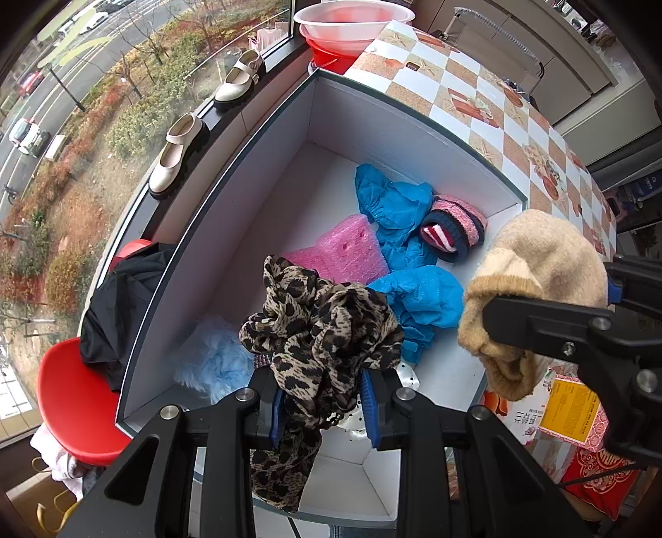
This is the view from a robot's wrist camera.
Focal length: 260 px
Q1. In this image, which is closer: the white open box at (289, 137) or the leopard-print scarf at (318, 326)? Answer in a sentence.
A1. Of the white open box at (289, 137) and the leopard-print scarf at (318, 326), the shallower in depth is the leopard-print scarf.

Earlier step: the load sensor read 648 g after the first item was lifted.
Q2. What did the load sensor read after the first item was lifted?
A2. The load sensor read 648 g.

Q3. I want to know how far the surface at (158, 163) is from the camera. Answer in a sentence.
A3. The depth of the surface at (158, 163) is 51.2 cm.

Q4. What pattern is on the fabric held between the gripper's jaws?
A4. Leopard print.

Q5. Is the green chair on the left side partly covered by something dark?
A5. Yes, but the chair is red.

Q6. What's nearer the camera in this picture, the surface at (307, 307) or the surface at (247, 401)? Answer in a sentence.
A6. Between the surface at (247, 401) and the surface at (307, 307), the nearer to the camera turns out to be the surface at (247, 401).

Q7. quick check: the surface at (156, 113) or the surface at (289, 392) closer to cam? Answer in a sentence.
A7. Comparing how far the surface at (156, 113) and the surface at (289, 392) are from the camera, the nearer is the surface at (289, 392).

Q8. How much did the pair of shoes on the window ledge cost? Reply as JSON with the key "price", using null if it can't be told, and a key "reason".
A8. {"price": null, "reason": "The photo does not show what the shoes cost."}

